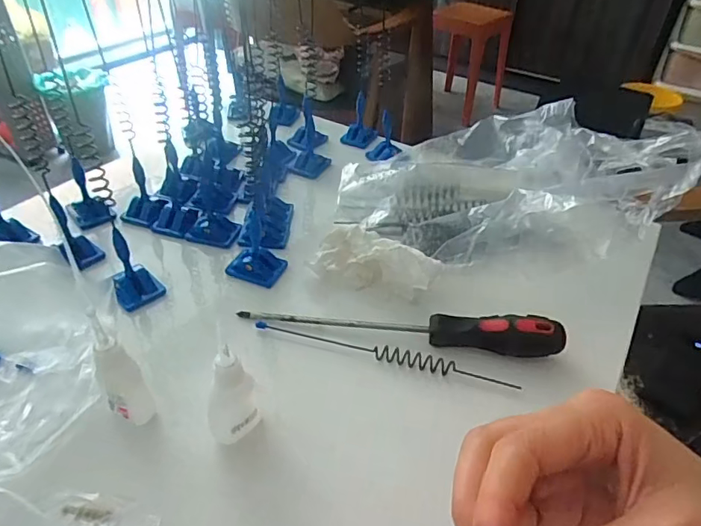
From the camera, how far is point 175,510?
27.8 cm

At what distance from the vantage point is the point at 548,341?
35.2cm

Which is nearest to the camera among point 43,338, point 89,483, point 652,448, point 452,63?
point 652,448

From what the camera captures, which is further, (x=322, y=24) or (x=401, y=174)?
(x=322, y=24)

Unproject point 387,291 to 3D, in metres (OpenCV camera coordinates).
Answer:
(0.031, 0.024, 0.420)

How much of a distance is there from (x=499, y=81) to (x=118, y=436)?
8.604ft

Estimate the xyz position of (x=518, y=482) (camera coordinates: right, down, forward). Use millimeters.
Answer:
(57, 74, 169)

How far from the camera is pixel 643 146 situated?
450 millimetres

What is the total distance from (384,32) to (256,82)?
1.357ft

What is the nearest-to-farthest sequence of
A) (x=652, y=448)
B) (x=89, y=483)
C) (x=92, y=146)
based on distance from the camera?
(x=652, y=448)
(x=89, y=483)
(x=92, y=146)

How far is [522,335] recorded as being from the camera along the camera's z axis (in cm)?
35.2

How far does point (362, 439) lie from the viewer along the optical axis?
0.32 metres

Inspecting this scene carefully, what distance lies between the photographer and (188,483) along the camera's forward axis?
0.29 metres

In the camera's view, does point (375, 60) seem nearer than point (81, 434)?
No

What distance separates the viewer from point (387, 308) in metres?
0.42

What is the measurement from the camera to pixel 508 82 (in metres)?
2.55

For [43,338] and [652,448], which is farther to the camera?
[43,338]

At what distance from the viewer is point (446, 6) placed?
2.14 m

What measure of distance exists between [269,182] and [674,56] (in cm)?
225.8

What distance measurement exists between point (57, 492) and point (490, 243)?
1.135ft

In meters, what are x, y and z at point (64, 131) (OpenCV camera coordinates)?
(-1.076, -0.493, 1.880)

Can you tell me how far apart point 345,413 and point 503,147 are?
35.4 cm

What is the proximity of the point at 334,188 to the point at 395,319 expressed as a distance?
0.20 meters
